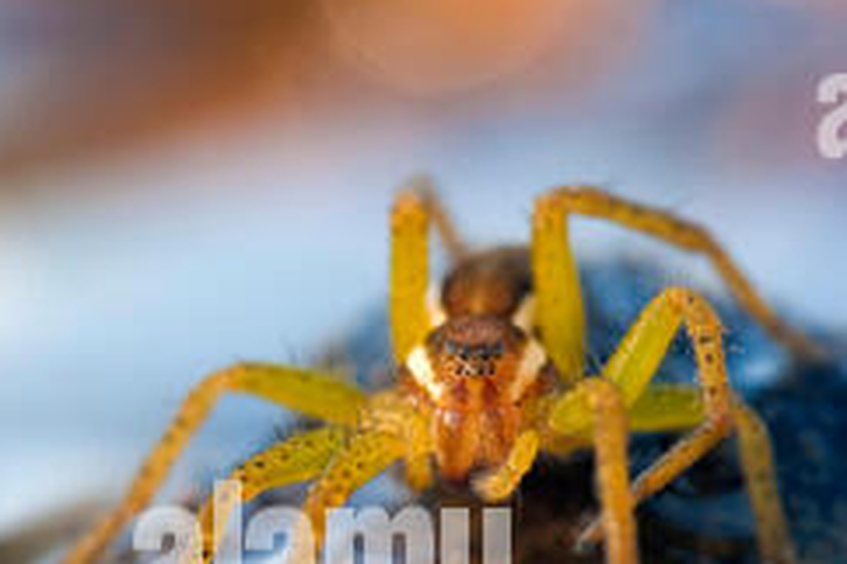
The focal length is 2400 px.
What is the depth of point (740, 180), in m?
0.130
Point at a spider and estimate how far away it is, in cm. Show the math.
Location: (495, 415)
Endpoints: (68, 555), (810, 345)
Size in the image = sqrt((810 - 68)^2 + (555 - 345)^2) = 771 px
Actual size ≈ 3.3 cm
Depth = focal length * actual size / size in the image = 2400 * 3.3 / 771 = 10.3 cm
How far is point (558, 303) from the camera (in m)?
0.109
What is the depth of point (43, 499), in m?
0.112
